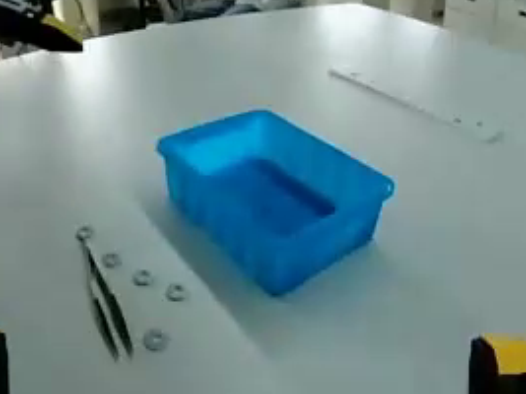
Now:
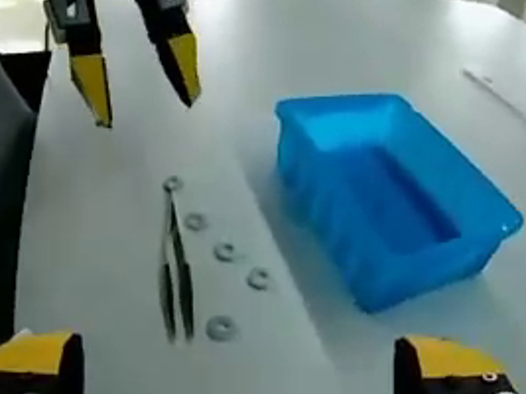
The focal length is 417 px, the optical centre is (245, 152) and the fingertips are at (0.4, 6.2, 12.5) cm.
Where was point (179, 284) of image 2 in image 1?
[110, 312]
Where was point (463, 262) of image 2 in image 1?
[347, 234]
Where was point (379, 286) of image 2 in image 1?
[278, 272]
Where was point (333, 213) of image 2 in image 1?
[226, 223]
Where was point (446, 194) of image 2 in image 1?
[322, 181]
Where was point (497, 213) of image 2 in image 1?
[370, 185]
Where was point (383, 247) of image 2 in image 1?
[272, 239]
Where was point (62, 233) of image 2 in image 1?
[0, 295]
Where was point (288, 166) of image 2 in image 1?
[178, 194]
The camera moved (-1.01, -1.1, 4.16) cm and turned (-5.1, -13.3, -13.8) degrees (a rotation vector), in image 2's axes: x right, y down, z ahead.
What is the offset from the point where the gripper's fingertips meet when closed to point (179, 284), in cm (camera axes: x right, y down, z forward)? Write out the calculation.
In image 1: (110, 312)
Lens distortion: too large to triangulate
Estimated depth ≈ 23.7 cm
Right of the camera ≈ -3.9 cm
Down from the camera ≈ 7.8 cm
From the fingertips = (right, down, depth) - fingertips = (-3.9, 7.8, 23.7) - (0.4, 6.2, 12.5) = (-4.3, 1.6, 11.2) cm
Between the fingers? no
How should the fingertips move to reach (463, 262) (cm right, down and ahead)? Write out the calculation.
In image 1: (347, 234)
Lens distortion: too large to triangulate
Estimated depth ≈ 22.7 cm
Right of the camera ≈ 13.5 cm
Down from the camera ≈ 6.9 cm
From the fingertips = (right, down, depth) - fingertips = (13.5, 6.9, 22.7) - (0.4, 6.2, 12.5) = (13.1, 0.7, 10.2) cm
Between the fingers? no
